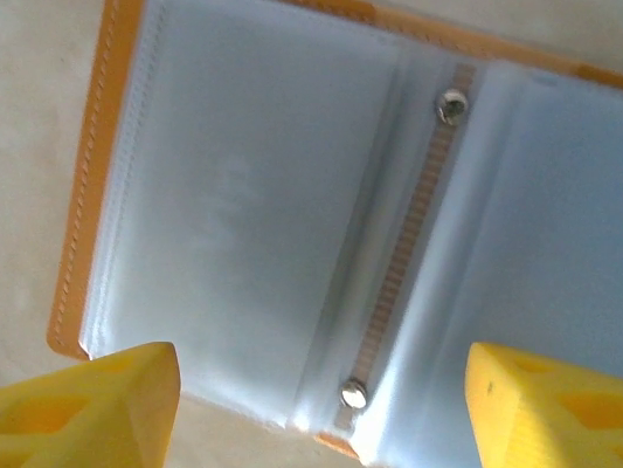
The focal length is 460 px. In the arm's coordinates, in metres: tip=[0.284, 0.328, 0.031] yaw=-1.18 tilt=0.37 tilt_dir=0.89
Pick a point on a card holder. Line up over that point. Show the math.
Card holder: at (262, 199)
Going straight down, the gripper lands at: (332, 341)
Offset right in the picture ≈ -0.016 m
Offset up in the picture ≈ 0.032 m
Picture right, in the arm's axes = (cos(yaw), sin(yaw)) = (cos(-1.18), sin(-1.18)) = (0.381, -0.925)
Picture up, in the arm's axes = (-sin(yaw), cos(yaw)) = (0.925, 0.381)
Move = offset right · picture right + offset up · picture up = -0.016 · (0.381, -0.925) + 0.032 · (0.925, 0.381) = (0.024, 0.027) m
Target = tip + move = (0.284, 0.328) + (0.024, 0.027) = (0.308, 0.355) m
Distance to move = √(0.024² + 0.027²) = 0.036 m
Lined up before moving (within 0.02 m)? 0.036 ≥ 0.02, so no
